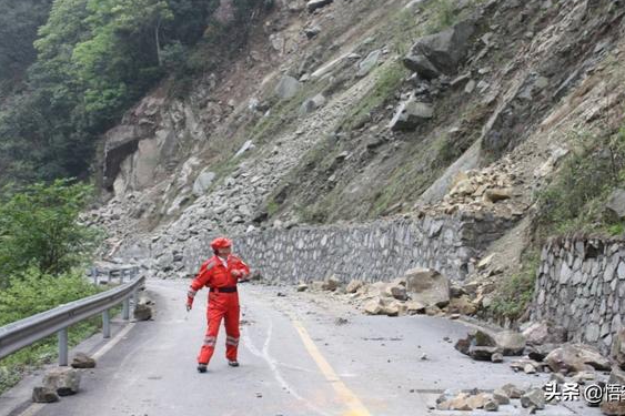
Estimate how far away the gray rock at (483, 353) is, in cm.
876.6
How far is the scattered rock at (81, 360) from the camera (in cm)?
840.6
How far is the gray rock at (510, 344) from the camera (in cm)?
908.6
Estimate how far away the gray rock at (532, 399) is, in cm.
607.8
